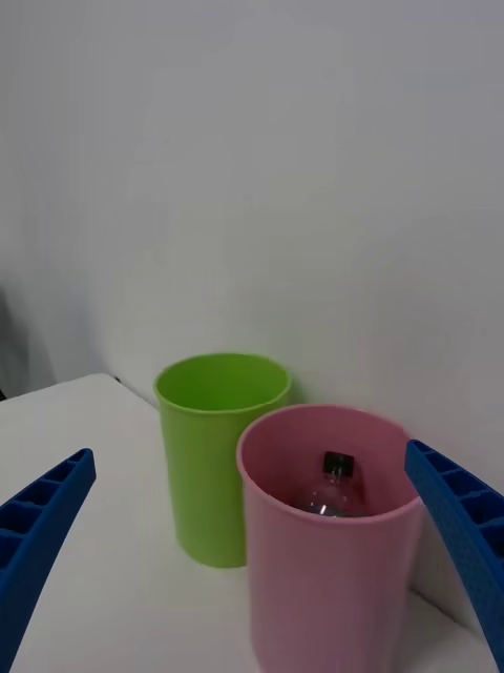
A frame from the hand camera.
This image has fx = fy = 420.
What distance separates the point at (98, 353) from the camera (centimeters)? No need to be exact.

108

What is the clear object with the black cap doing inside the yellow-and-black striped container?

The container is plain pink, not striped.

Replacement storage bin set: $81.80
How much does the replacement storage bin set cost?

The replacement storage bin set costs $81.80.

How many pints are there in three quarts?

There are six pints in three quarts.

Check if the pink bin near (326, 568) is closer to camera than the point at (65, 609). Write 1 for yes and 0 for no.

1

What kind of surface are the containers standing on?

They are standing on a plain white surface.

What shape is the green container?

Roughly cylindrical, with a round opening.

